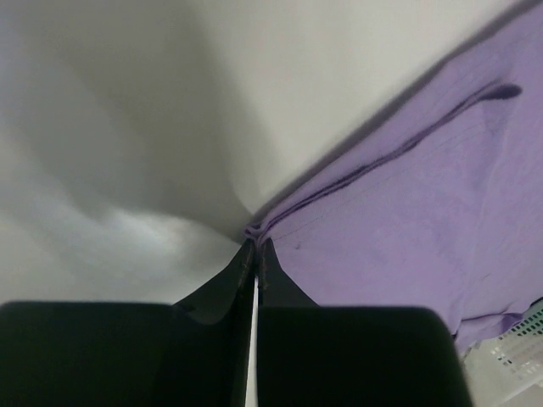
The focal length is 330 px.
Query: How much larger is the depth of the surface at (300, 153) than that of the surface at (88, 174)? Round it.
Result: 3 centimeters
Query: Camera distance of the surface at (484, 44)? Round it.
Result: 13 centimeters
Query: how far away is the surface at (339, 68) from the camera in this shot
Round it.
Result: 11 centimeters
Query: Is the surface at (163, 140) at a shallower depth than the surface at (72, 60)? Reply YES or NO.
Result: NO
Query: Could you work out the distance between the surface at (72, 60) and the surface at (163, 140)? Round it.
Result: 3 centimeters
